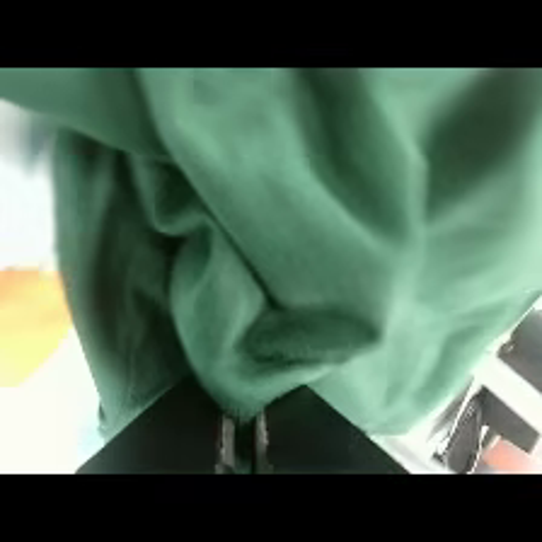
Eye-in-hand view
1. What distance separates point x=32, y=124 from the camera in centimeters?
13.1
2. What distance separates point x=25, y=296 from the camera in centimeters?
15.6
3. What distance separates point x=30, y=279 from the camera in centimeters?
15.4
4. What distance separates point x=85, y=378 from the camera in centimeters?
19.2
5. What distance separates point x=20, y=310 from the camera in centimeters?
15.8
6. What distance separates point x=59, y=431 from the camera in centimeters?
19.6
